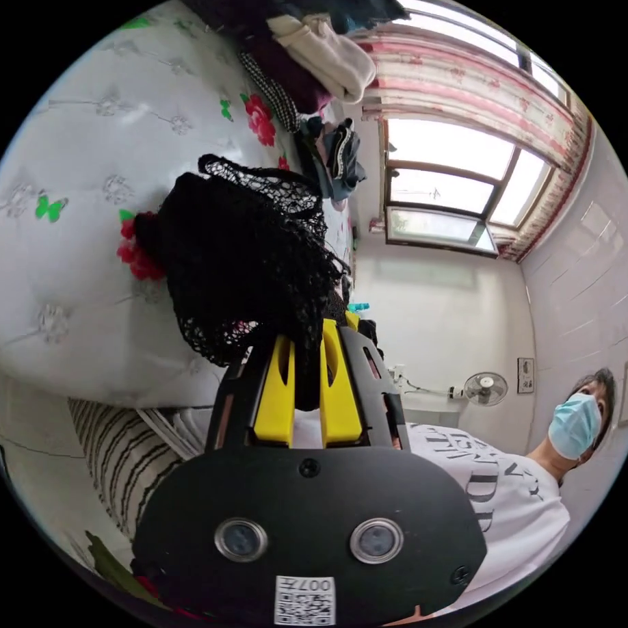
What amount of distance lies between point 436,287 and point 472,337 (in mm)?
757

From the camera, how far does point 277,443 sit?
0.059 meters

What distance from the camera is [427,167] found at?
152.8cm

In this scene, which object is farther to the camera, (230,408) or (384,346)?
(384,346)

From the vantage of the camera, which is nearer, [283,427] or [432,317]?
[283,427]

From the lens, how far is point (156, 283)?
0.615ft

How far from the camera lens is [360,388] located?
0.077 meters

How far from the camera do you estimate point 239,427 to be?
5.9 cm

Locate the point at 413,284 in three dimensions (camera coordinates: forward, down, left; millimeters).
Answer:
(2192, -367, -1232)

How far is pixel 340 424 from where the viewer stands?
64 mm

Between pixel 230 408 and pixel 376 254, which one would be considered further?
pixel 376 254

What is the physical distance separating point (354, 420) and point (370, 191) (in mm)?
2257

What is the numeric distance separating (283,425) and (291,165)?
0.689m

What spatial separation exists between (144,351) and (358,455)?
24.9 cm

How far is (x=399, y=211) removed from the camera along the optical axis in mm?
2165

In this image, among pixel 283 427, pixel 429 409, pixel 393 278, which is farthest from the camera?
pixel 393 278

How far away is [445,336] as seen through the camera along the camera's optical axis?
1.907m

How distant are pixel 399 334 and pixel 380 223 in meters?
1.372

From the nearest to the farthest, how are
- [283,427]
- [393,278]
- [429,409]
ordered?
[283,427] → [429,409] → [393,278]

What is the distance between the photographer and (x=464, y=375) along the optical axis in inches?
67.51

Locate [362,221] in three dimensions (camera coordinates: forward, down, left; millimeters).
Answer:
(2208, -1157, -598)

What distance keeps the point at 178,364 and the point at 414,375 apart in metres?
2.171

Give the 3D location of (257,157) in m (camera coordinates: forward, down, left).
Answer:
(0.348, -0.359, 0.129)
